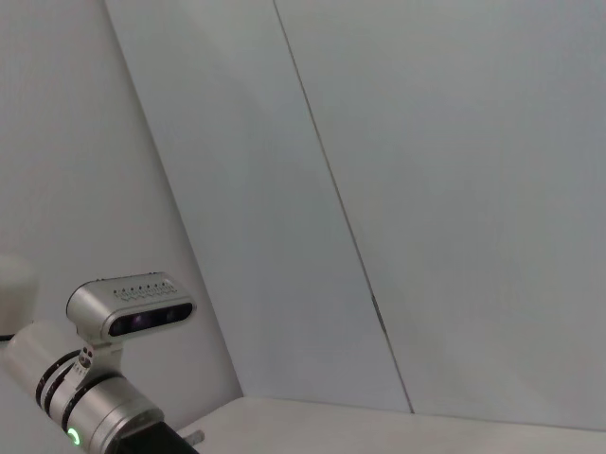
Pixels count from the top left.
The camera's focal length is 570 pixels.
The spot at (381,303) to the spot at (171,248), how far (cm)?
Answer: I get 45.1 centimetres.
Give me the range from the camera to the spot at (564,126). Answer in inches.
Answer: It's roughly 20.1 inches from the lens.
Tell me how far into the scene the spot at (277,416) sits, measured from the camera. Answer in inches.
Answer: The camera is 34.4 inches from the spot at (277,416).
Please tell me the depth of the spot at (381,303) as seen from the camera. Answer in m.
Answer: It's 0.724 metres away.
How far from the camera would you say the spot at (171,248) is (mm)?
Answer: Its depth is about 1020 millimetres.
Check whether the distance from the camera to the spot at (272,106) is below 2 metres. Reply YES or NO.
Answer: YES
